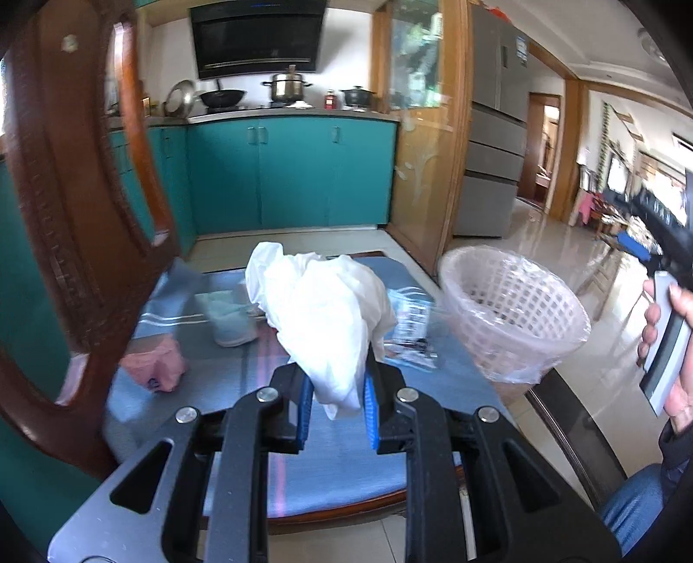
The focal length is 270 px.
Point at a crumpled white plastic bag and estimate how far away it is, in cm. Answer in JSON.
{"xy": [322, 314], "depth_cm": 10.1}
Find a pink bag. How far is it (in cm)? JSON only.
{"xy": [153, 364], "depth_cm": 21.3}
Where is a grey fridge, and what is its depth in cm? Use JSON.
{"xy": [494, 142], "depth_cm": 142.7}
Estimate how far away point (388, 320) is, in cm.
12.0
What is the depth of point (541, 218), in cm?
278.2
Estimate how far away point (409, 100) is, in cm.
130.5
